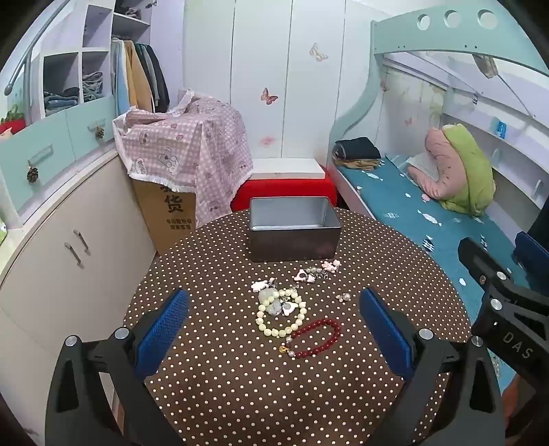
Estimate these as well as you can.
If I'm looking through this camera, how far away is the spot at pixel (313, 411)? 170 mm
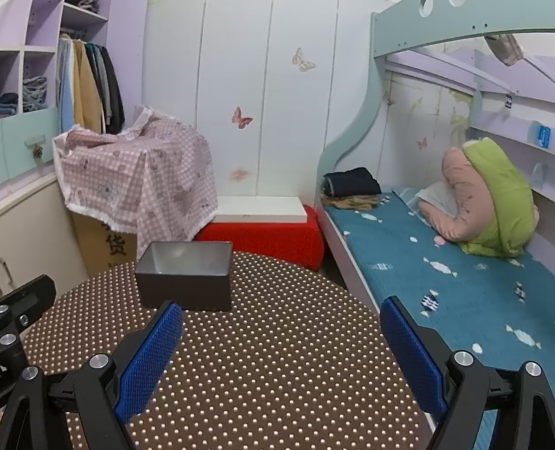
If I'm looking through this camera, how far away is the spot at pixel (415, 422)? 226 mm
